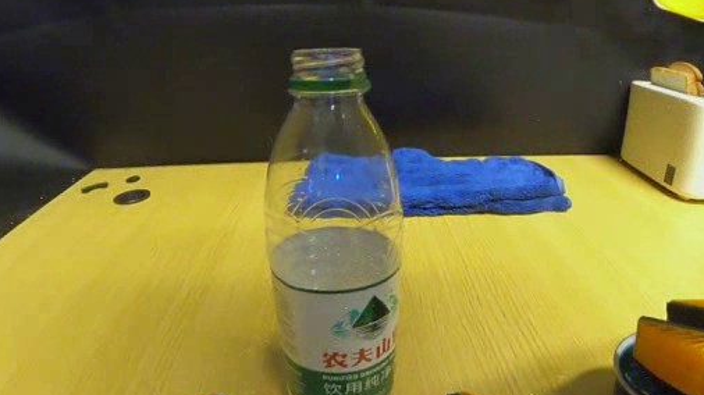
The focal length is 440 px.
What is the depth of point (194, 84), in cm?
58.1
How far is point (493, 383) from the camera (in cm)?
25.6
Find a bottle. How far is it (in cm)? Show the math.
Location: (331, 168)
Endpoints: (267, 243), (398, 243)
Apparent span = 398 - 267 = 131 px
Real span ≈ 5.4 cm
Distance = focal length × real span / apparent span = 440 × 5.4 / 131 = 18.1 cm
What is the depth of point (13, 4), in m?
0.473
